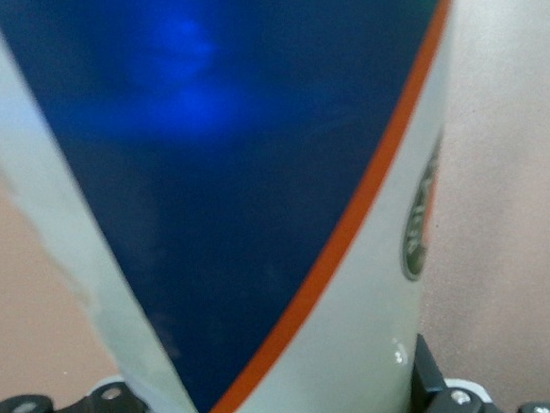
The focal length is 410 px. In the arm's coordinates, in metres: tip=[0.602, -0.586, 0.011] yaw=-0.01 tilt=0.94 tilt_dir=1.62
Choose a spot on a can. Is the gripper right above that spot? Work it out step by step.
Can: at (213, 136)
Spot straight below the gripper: (302, 378)
Gap right in the image ~ 0.006 m, ignoring height (the point only appears left of the landing spot because of the viewpoint)
Gap up in the image ~ -0.034 m, ignoring height (the point only appears above the landing spot because of the viewpoint)
Image right, in the arm's axes = (cos(yaw), sin(yaw)) = (cos(-0.01), sin(-0.01)) = (1.000, -0.010)
Image up, in the arm's axes = (-sin(yaw), cos(yaw)) = (0.010, 1.000)
Move = gap right * image right + gap up * image up = 0.006 * (1.000, -0.010) + (-0.034) * (0.010, 1.000) = (0.006, -0.034) m
Goal = tip + move = (0.602, -0.586) + (0.006, -0.034) = (0.608, -0.620) m
Distance to move = sqrt(0.006**2 + (-0.034)**2) = 0.035 m
Lined up (within 0.02 m)? 0.035 >= 0.02, so no
